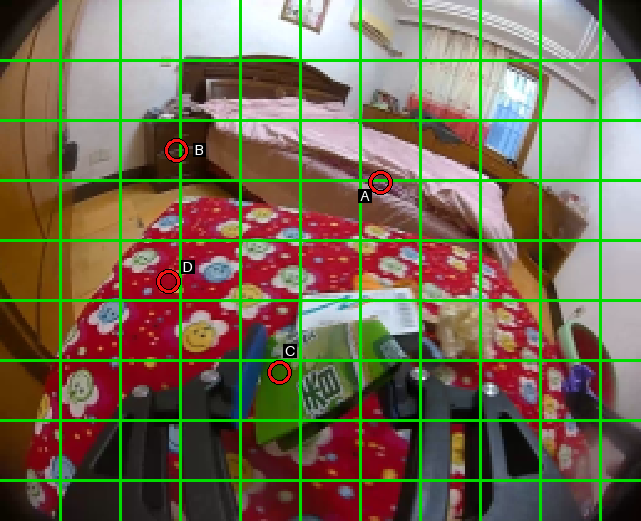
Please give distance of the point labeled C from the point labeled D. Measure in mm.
160
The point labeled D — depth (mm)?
195
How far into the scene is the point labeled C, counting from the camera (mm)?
93
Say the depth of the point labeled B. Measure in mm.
1305
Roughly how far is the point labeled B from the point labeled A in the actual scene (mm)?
1316
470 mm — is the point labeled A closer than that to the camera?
no
